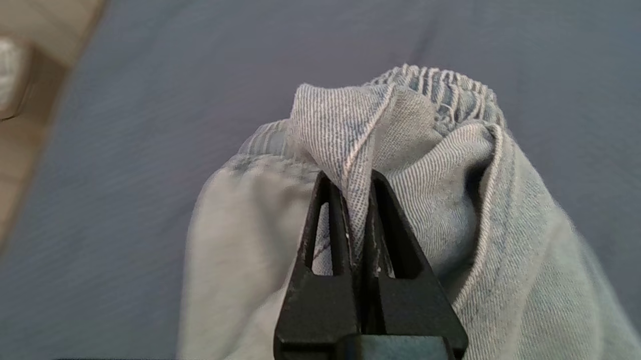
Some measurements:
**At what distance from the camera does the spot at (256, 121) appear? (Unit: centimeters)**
The depth is 27.3 centimeters.

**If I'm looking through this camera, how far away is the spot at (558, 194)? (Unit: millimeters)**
Looks like 209 millimeters.

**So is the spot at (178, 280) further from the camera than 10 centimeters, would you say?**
yep

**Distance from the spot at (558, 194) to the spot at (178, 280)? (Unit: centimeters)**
roughly 27.3 centimeters

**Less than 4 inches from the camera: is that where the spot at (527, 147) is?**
nope

